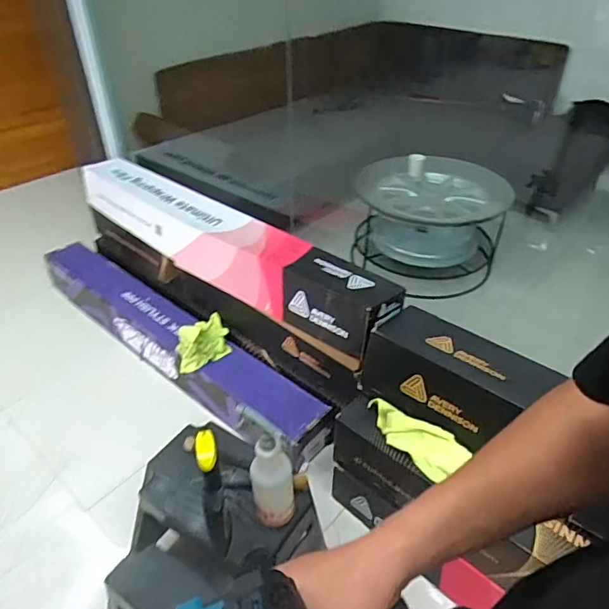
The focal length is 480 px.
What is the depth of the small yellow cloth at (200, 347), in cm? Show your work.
Endpoints: (176, 354), (228, 332)
Real size ~ 21.2 cm
Apparent size = sqrt((228 - 176)**2 + (354 - 332)**2) = 56 px
Depth = focal length * real size / apparent size = 480 * 21.2 / 56 = 181.7 cm
